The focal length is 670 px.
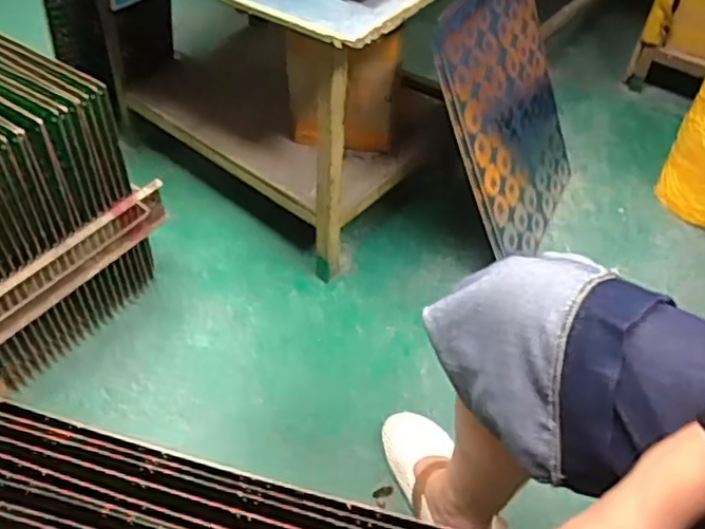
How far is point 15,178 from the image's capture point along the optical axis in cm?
81.5

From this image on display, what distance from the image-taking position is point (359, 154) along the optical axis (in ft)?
3.842

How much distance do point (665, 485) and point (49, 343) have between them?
89.5cm

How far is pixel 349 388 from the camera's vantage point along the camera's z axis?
1.025 m

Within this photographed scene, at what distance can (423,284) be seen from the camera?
3.872ft

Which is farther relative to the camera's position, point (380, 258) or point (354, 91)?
point (380, 258)

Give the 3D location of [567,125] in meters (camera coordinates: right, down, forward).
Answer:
(0.497, -0.325, 1.521)

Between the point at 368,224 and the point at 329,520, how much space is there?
0.656 m

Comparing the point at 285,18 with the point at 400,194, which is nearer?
the point at 285,18

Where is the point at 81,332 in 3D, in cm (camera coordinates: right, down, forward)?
(-42.8, 10.4, 106.6)

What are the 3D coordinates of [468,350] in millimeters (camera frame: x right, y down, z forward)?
(102, 73, 600)

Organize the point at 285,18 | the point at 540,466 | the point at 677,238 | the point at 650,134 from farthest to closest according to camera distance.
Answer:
the point at 650,134 → the point at 677,238 → the point at 285,18 → the point at 540,466

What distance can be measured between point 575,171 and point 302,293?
64.0 cm

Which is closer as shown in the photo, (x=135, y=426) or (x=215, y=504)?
(x=215, y=504)

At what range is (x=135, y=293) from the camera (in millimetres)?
1118

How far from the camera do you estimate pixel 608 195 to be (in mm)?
1347

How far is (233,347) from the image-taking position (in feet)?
3.480

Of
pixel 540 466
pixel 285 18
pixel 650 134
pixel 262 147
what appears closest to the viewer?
pixel 540 466

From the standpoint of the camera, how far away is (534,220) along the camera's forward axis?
1.229 meters

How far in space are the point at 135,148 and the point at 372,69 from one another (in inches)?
24.12

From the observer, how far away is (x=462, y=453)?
2.290 ft

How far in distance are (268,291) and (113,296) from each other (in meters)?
0.254

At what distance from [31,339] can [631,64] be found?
149.6cm
